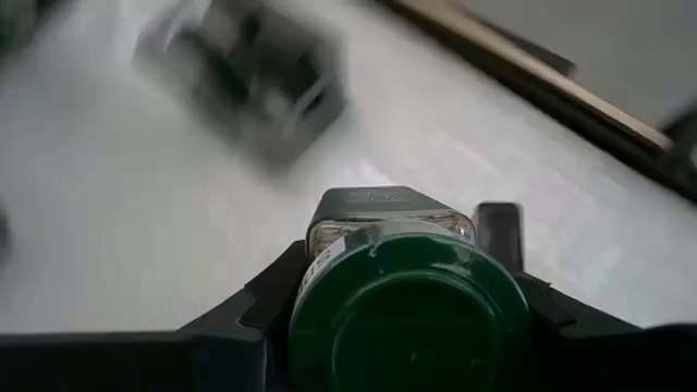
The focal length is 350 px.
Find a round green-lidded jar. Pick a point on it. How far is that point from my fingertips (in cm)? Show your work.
Where the fingertips would meet: pixel (387, 257), depth ≈ 10.9 cm
Round green-lidded jar: pixel (410, 321), depth ≈ 6.3 cm
Forward = object depth − fingertip depth = 6.3 − 10.9 = -4.6 cm
Right of the fingertips ≈ -0.1 cm
Down from the fingertips ≈ 0.4 cm
Straight-line distance = √(forward² + right² + down²) = √((-4.6)² + (-0.1)² + 0.4²) = 4.6 cm
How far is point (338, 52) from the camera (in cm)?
43.7
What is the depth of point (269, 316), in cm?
6.4
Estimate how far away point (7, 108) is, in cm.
52.2
